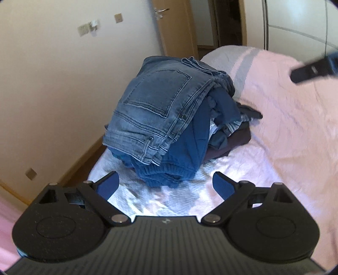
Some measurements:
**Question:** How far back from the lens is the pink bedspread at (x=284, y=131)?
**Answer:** approximately 51.0cm

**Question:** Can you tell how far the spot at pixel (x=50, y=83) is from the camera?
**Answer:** approximately 94.5cm

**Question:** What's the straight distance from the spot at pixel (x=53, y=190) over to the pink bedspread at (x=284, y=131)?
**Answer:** approximately 70.1cm

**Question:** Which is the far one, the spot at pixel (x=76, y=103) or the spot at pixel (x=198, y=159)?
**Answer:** the spot at pixel (x=76, y=103)

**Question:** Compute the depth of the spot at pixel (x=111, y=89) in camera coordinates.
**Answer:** approximately 151.4cm

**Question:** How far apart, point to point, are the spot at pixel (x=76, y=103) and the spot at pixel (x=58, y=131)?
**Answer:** approximately 31.0cm

